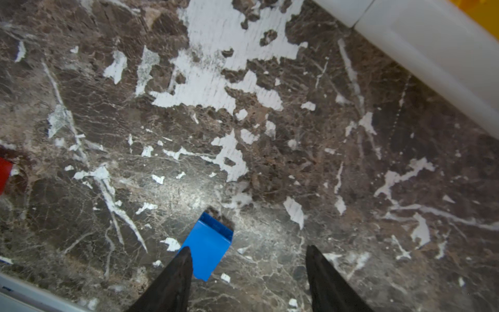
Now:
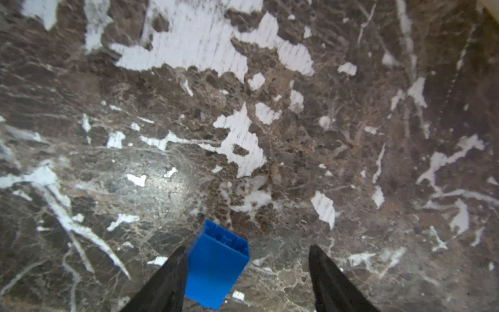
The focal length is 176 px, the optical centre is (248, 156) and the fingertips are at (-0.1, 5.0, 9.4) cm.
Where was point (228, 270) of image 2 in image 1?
[216, 250]
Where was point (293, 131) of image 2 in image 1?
[268, 150]
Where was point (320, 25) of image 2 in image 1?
[286, 77]
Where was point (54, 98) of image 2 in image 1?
[114, 124]
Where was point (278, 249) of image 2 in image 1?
[257, 242]
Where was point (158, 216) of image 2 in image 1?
[170, 206]
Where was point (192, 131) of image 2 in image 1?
[196, 147]
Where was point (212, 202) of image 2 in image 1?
[208, 199]
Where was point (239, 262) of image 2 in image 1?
[224, 246]
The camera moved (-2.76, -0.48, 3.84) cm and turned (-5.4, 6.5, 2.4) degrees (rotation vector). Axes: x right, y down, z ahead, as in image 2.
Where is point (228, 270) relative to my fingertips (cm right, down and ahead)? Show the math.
In image 1: (216, 250)
Lens distortion: small
Without the rotation = (216, 250) rotated by (5.4, -6.5, -2.4) degrees = (200, 233)
Parallax in y = 233 − 270 = -37 px
Pixels from centre = 233 − 156 = 77 px
Depth = (focal length × move down − pixels from centre × move ahead) / parallax = (176 × (-0.48) − 77 × 3.84) / (-37) = (-84.48 − 295.68) / (-37) = -380.16 / (-37) = 10.3 cm
Right of the camera ≈ -1.2 cm
Down from the camera ≈ 6.3 cm
From the fingertips = (right, down, depth) − fingertips = (-1.2, 6.3, 10.3) − (-0.1, 5.0, 9.4) = (-1.1, 1.3, 0.9) cm
Between the fingers? maybe
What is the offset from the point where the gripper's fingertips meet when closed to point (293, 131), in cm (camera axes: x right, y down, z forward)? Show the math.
In image 1: (268, 150)
Lens distortion: small
Without the rotation = (268, 150) rotated by (5.4, -6.5, -2.4) degrees = (247, 133)
Parallax in x = 247 − 293 = -46 px
Pixels from centre = 247 − 248 = -1 px
Depth = (focal length × move right − pixels from centre × move ahead) / parallax = (176 × (-2.76) − (-1) × 3.84) / (-46) = (-485.76 − (-3.84)) / (-46) = -481.92 / (-46) = 10.5 cm
Right of the camera = (x − centre x) × depth / focal length = (293 − 248) × 10.5 / 176 = 2.7 cm
Down from the camera = (y − centre y) × depth / focal length = (131 − 156) × 10.5 / 176 = -1.5 cm
From the fingertips = (right, down, depth) − fingertips = (2.7, -1.5, 10.5) − (-0.1, 5.0, 9.4) = (2.8, -6.5, 1.1) cm
Between the fingers? no
